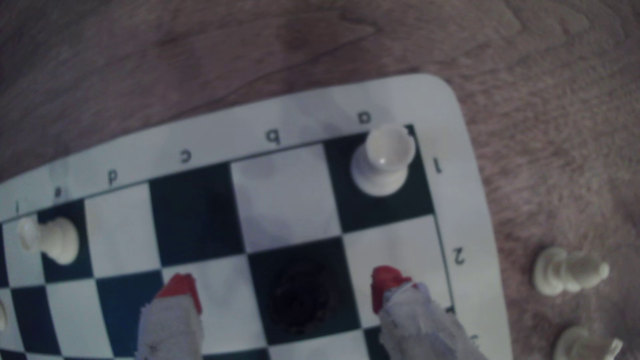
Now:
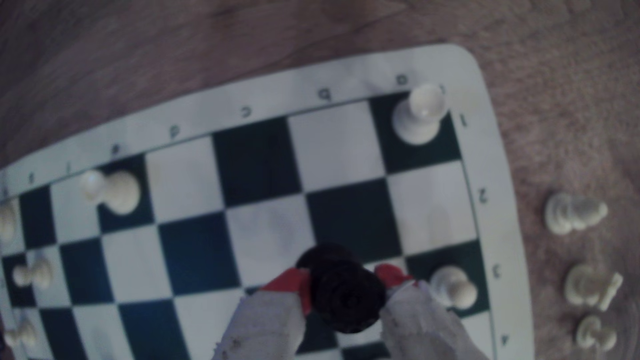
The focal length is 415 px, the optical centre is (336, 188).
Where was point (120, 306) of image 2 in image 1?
[66, 358]
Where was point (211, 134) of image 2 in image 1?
[148, 181]
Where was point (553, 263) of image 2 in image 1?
[542, 328]
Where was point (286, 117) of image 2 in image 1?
[229, 163]
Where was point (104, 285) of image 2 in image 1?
[51, 336]
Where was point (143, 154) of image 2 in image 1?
[83, 200]
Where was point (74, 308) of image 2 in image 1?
[27, 354]
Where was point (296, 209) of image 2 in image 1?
[238, 271]
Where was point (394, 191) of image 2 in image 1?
[351, 252]
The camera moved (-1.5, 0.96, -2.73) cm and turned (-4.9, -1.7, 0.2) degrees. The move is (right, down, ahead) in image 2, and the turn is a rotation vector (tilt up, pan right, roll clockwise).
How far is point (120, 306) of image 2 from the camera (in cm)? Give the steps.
Match in image 1: (66, 358)
Lens distortion: too large to triangulate
Depth ≈ 17.8 cm
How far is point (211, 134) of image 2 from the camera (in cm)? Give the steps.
Match in image 1: (148, 181)
Lens distortion: too large to triangulate
Depth ≈ 18.5 cm
